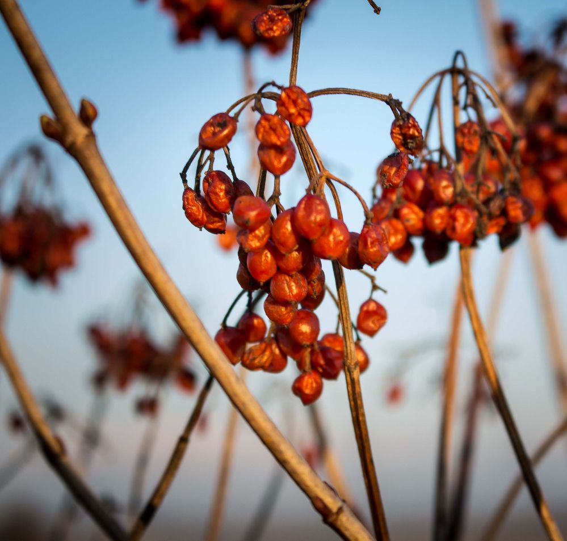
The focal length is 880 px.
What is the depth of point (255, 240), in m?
0.174
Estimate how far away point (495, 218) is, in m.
0.228
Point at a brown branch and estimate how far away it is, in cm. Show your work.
Pixel: (170, 467)
Endpoints: (135, 540), (212, 377)
Size in pixels = sqrt((212 - 135)^2 + (540 - 377)^2) = 180 px
True size ≈ 4.2 cm
Depth = focal length * true size / size in pixels = 880 * 4.2 / 180 = 20.5 cm
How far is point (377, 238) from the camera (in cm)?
17.6
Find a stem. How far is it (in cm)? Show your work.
Pixel: (360, 410)
Endpoints: (335, 261), (380, 537)
Size in pixels = sqrt((380 - 335)^2 + (537 - 261)^2) = 280 px
True size ≈ 5.4 cm
Depth = focal length * true size / size in pixels = 880 * 5.4 / 280 = 17.0 cm
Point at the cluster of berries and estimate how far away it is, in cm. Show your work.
Pixel: (286, 252)
Endpoints: (261, 109), (315, 399)
Size in pixels = sqrt((315 - 261)^2 + (399 - 109)^2) = 295 px
True size ≈ 5.9 cm
Depth = focal length * true size / size in pixels = 880 * 5.9 / 295 = 17.6 cm
